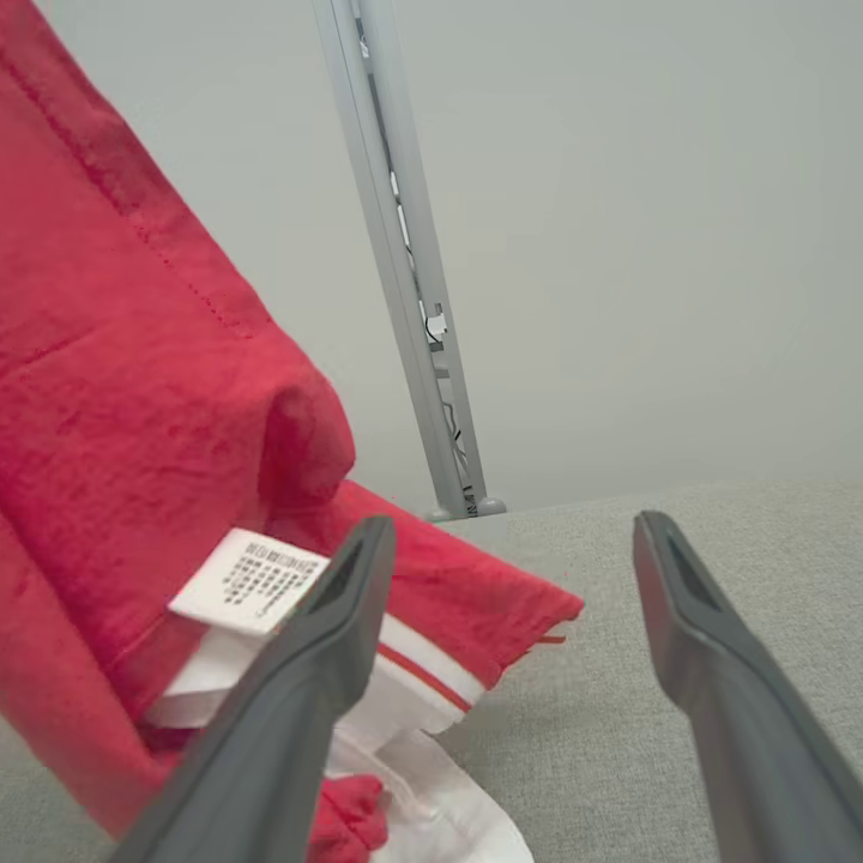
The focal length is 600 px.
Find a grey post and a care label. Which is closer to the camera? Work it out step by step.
Grey post: pixel (405, 265), depth: about 69.1 cm
Care label: pixel (251, 580), depth: about 15.9 cm
Compare the depths: 15.9 < 69.1
Closer: care label
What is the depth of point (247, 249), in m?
0.677
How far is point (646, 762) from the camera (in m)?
0.247
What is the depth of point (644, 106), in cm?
62.9
